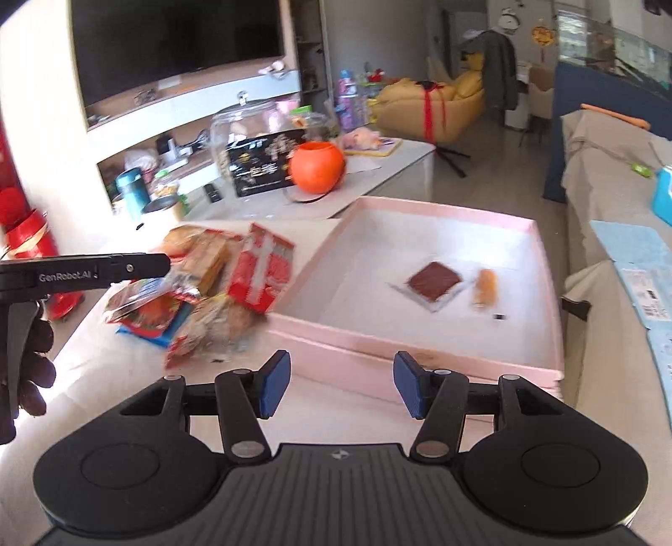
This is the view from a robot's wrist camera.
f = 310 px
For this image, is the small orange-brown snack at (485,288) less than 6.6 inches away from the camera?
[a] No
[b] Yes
[a]
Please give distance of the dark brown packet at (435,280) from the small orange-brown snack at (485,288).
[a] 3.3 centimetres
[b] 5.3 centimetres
[b]
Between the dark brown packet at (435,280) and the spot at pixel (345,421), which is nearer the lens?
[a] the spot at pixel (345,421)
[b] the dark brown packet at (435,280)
[a]
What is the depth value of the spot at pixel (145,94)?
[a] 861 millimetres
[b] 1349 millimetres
[b]
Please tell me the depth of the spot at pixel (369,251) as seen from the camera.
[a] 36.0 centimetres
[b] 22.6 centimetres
[a]
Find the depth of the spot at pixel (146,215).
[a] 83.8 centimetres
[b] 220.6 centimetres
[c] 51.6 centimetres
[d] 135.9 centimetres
[c]
